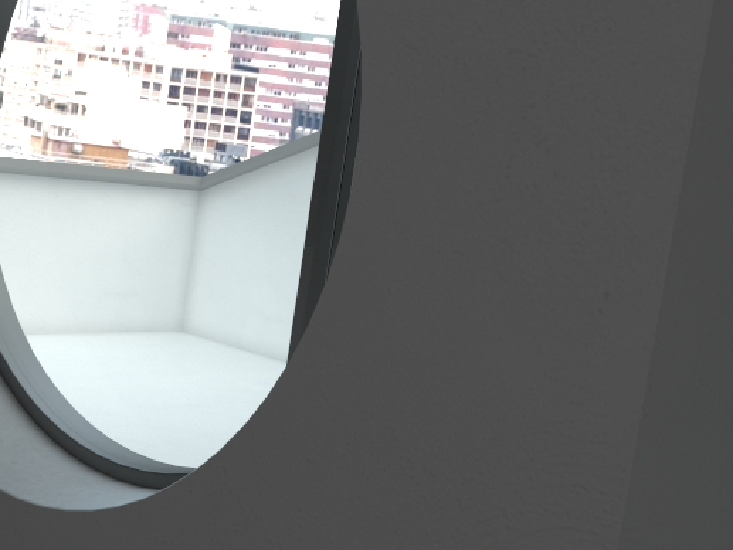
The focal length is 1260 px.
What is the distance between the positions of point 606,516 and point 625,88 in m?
0.55

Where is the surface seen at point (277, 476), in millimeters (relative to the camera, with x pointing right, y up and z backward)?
(-142, -320, -1993)

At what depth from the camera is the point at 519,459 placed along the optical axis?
1735mm

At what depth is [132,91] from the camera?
30.8 metres

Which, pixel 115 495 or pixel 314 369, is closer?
pixel 314 369

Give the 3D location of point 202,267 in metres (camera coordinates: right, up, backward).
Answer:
(-2.93, 0.14, -22.26)

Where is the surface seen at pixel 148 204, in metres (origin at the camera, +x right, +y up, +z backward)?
(-3.83, 1.23, -21.82)

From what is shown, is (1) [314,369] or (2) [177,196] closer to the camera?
(1) [314,369]

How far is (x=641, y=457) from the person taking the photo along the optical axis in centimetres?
166

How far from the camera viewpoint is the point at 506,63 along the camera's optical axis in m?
1.75

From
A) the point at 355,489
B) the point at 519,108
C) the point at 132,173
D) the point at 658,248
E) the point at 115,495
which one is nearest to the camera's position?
the point at 658,248

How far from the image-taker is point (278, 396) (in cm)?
199

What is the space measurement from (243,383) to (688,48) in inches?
792

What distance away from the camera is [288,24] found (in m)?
31.7

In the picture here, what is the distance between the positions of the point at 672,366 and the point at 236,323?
20.7 meters

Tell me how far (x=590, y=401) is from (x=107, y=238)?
66.9ft

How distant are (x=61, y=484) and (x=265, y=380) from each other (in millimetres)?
19201

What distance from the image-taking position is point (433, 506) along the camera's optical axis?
1.82 m

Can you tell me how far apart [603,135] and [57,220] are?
66.1 feet

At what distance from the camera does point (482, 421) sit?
5.81ft

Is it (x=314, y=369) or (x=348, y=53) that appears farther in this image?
(x=348, y=53)

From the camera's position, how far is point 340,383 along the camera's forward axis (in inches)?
75.6

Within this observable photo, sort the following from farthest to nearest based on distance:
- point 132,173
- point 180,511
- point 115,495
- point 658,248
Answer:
point 132,173 > point 115,495 > point 180,511 > point 658,248
